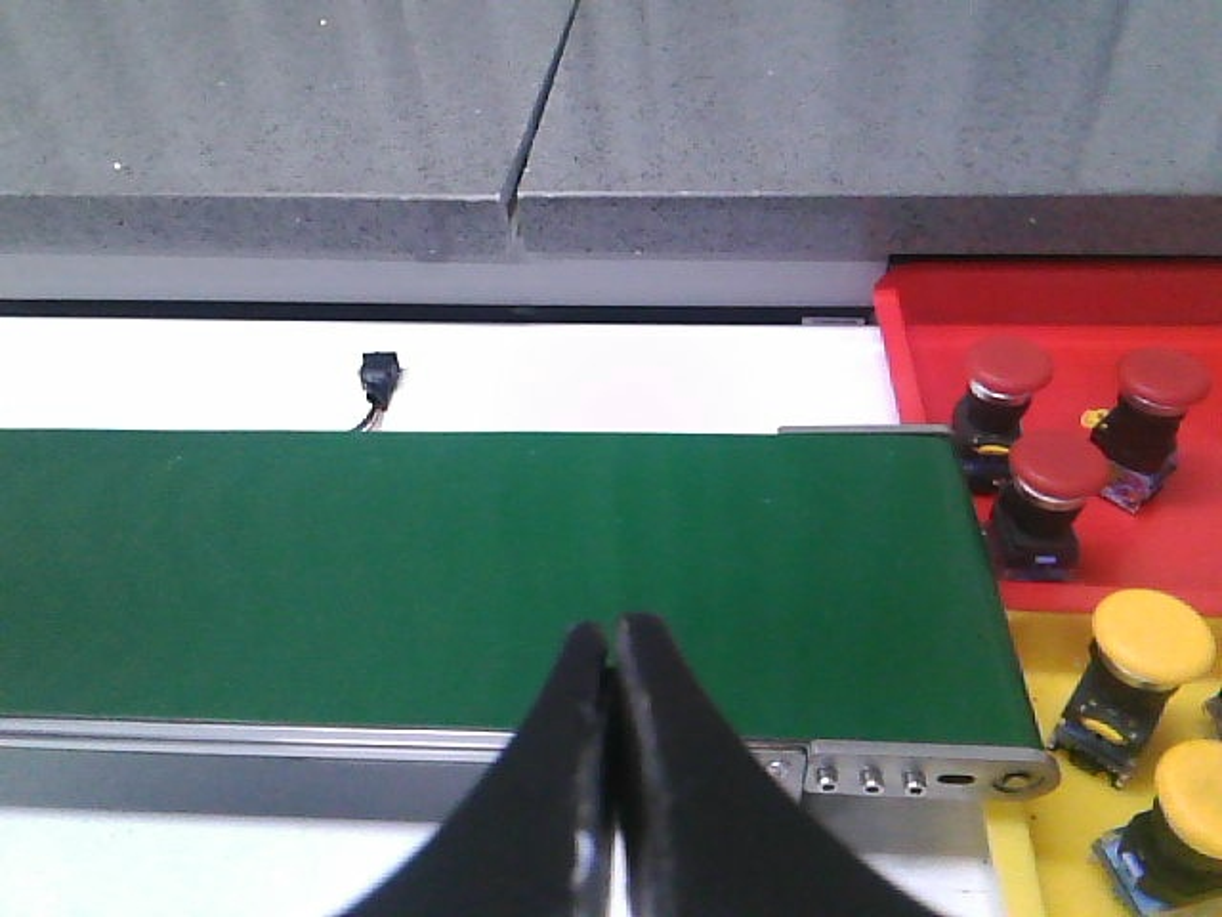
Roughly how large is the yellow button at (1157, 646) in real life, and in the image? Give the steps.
Actual size ≈ 3.6 cm
Opposite edges: (1129, 589), (1177, 685)
Apparent size = √((1177 − 1129)² + (685 − 589)²) = 107 px
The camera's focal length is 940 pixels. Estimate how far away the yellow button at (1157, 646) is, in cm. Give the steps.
Distance = focal length × actual size ÷ apparent size = 940 × 3.6 ÷ 107 = 31.6 cm
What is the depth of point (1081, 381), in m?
0.533
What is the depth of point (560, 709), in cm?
8.9
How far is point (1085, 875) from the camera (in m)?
0.343
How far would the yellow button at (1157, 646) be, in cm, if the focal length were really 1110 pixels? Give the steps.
Distance = focal length × actual size ÷ apparent size = 1110 × 3.6 ÷ 107 = 37.3 cm
